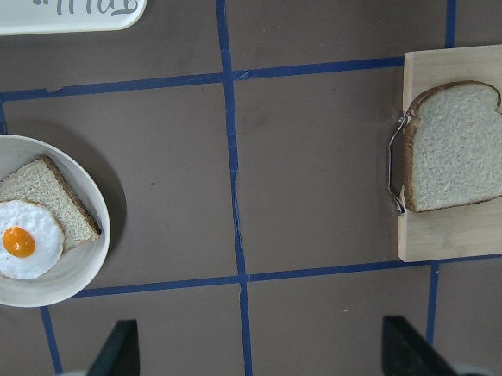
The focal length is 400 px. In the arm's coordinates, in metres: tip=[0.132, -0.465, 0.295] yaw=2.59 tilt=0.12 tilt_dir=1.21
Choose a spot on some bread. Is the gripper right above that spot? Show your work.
Bread: at (453, 130)
Spot straight below the gripper: (232, 177)
Gap right in the picture ≈ 0.234 m
Gap up in the picture ≈ 0.051 m
Picture right, in the arm's axes = (cos(yaw), sin(yaw)) = (cos(2.59), sin(2.59)) = (-0.852, 0.524)
Picture up, in the arm's axes = (-sin(yaw), cos(yaw)) = (-0.524, -0.852)
Move = gap right * picture right + gap up * picture up = 0.234 * (-0.852, 0.524) + 0.051 * (-0.524, -0.852) = (-0.226, 0.079) m
New position = tip + move = (0.132, -0.465) + (-0.226, 0.079) = (-0.094, -0.386) m
Distance to move = sqrt((-0.226)^2 + 0.079^2) = 0.239 m
Lined up (within 0.02 m)? 0.239 >= 0.02, so no
